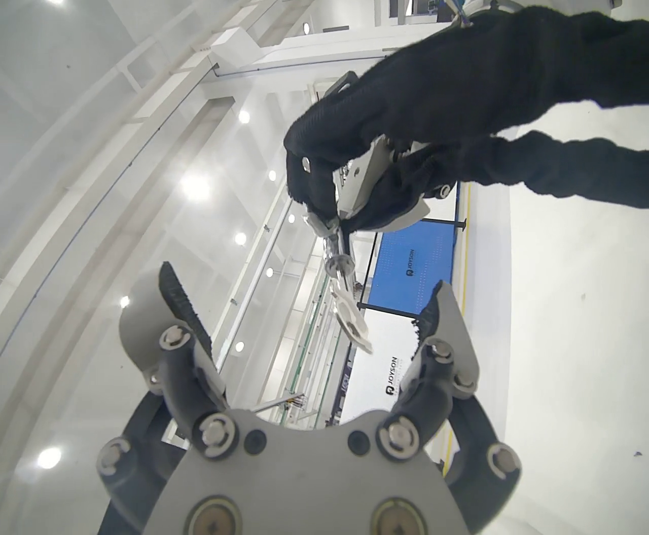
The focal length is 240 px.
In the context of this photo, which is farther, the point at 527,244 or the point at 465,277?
the point at 465,277

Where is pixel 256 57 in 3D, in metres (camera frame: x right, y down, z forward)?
(-1.129, -4.482, 4.848)

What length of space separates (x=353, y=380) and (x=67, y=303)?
153.40 inches

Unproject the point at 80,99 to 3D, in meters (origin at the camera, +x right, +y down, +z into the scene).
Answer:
(-3.216, -2.415, 3.074)

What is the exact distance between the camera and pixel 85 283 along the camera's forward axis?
326.1 cm

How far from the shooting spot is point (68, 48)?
8.872 feet

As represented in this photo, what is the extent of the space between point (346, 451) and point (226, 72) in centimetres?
650.9

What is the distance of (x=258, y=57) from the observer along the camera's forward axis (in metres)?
4.861

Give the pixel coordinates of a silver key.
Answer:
(352,321)

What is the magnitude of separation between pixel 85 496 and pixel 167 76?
6.688m

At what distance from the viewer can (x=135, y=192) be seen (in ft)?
12.282

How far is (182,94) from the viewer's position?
404.6 centimetres

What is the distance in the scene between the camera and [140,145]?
3639 millimetres

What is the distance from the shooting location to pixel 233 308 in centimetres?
475.5

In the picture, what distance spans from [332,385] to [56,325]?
16.641ft

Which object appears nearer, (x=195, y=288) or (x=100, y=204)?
(x=100, y=204)

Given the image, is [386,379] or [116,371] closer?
[386,379]

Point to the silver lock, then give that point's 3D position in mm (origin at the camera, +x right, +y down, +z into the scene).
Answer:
[338, 264], at (17, -4, 141)

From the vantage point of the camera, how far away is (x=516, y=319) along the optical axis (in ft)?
1.344
